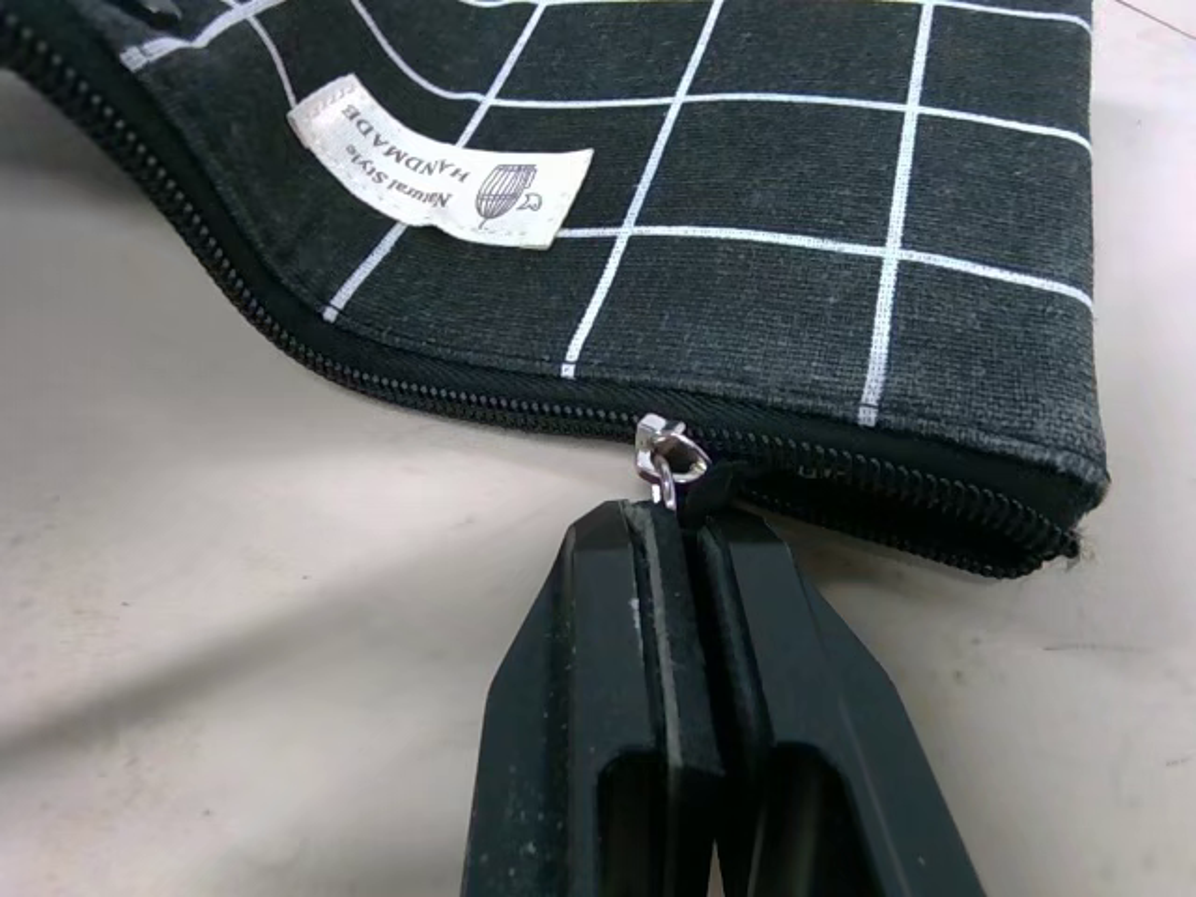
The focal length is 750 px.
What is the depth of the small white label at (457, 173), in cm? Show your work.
Physical span ≈ 5.0 cm
Opposite edges: (289, 121), (569, 209)
Span in pixels = sqrt((569 - 289)^2 + (209 - 121)^2) = 294 px
Distance from the camera = focal length * physical span / span in pixels = 750 * 5.0 / 294 = 12.8 cm
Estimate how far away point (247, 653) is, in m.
0.096
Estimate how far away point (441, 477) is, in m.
0.109
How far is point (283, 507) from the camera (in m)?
0.106
